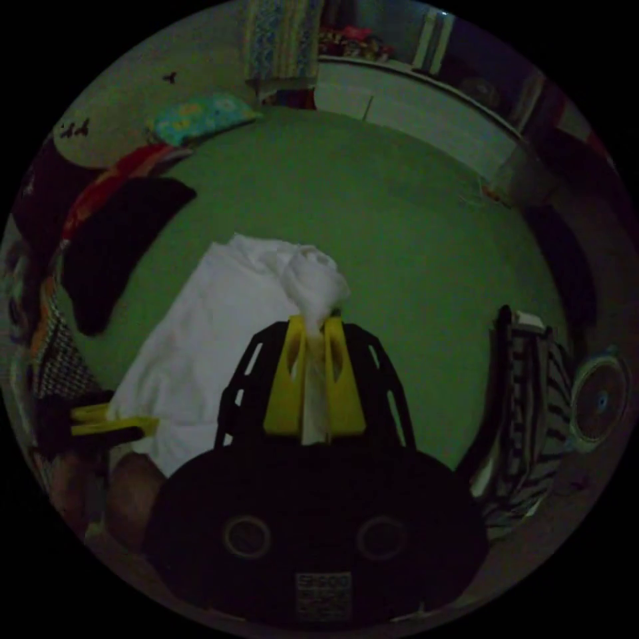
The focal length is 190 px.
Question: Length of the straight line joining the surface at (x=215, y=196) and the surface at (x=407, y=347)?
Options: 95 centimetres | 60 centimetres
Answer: 60 centimetres

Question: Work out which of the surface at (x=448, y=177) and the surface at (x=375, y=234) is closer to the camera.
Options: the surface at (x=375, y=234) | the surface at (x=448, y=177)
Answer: the surface at (x=375, y=234)

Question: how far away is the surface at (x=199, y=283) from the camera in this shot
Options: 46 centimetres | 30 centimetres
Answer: 30 centimetres

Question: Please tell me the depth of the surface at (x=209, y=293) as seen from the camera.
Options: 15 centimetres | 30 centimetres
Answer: 30 centimetres

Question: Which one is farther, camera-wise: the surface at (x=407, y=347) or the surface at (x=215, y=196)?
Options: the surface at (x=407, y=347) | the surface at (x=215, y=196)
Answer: the surface at (x=215, y=196)

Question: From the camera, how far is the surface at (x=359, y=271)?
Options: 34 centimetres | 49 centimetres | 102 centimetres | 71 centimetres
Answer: 34 centimetres

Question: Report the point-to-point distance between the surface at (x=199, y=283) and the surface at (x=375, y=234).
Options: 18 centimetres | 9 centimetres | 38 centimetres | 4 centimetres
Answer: 38 centimetres

